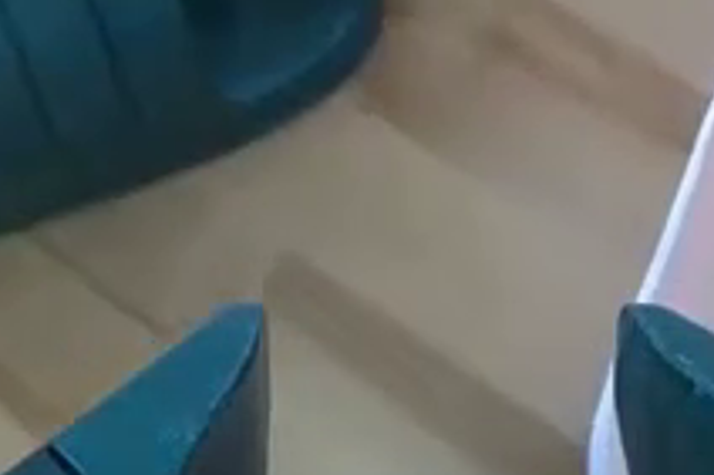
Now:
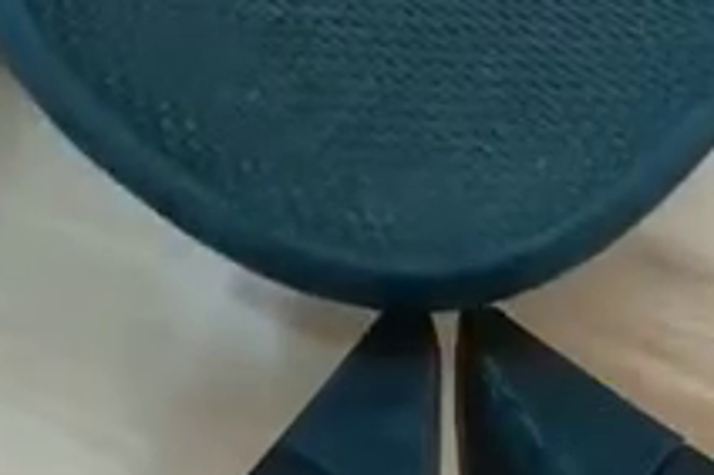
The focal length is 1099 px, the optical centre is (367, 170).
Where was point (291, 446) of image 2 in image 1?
on the gripper
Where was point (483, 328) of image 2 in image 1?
on the gripper
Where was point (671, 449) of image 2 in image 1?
on the gripper
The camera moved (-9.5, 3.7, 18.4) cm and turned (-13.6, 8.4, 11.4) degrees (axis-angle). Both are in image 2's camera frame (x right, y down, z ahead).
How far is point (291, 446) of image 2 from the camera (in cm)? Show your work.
Same point in image 1: it moves with the camera, so can't triangulate
Depth by eye ≈ 7.4 cm
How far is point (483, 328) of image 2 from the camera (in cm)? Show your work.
Same point in image 1: it moves with the camera, so can't triangulate
Depth by eye ≈ 9.7 cm
